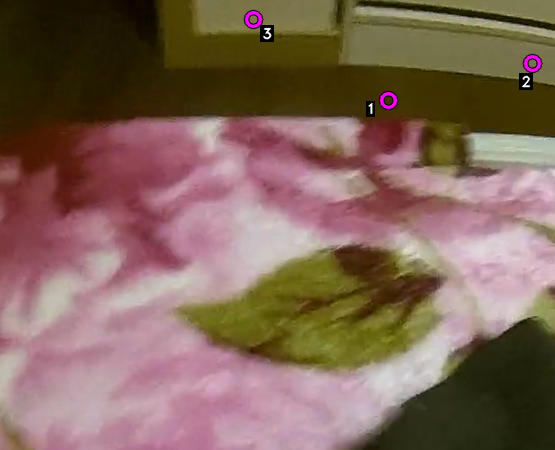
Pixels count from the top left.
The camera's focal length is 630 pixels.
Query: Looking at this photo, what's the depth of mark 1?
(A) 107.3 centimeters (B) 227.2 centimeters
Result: (A)
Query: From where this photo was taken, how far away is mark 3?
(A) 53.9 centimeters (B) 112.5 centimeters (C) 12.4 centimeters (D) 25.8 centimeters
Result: (B)
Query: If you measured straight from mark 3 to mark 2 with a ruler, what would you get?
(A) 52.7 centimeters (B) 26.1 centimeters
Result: (A)
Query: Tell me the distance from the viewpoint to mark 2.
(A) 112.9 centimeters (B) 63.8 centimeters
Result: (A)
